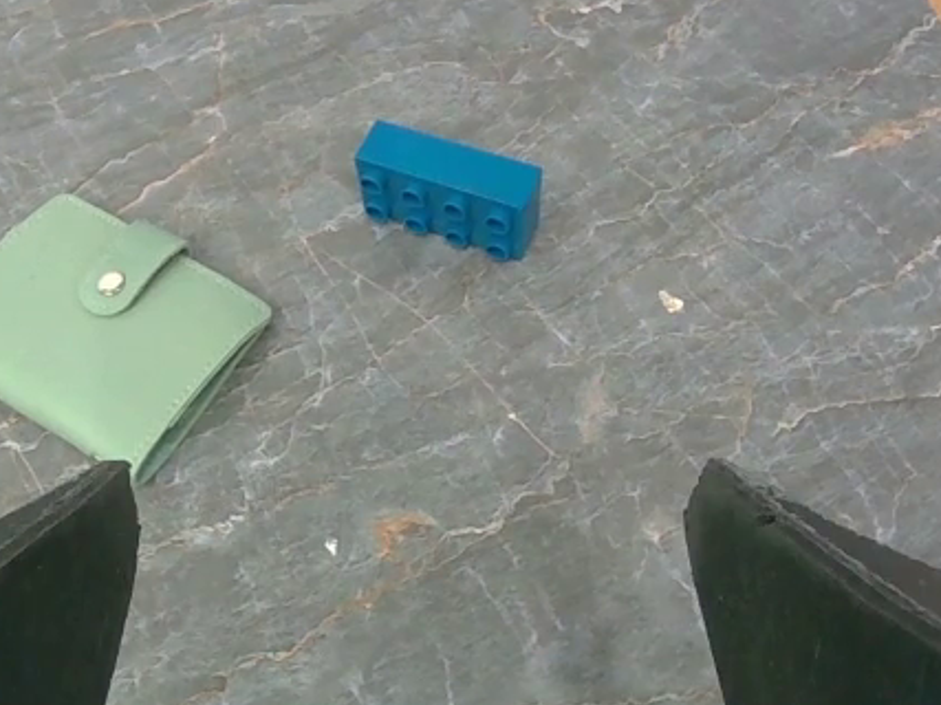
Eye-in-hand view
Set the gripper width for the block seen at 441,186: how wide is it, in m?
Around 0.033 m, I'd say.
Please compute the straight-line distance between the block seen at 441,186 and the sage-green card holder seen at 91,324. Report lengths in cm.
~13.0 cm
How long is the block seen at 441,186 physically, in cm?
Estimated 6.7 cm.
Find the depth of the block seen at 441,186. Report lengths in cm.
It's 32.7 cm away.
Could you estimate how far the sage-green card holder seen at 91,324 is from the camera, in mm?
It's roughly 329 mm from the lens.
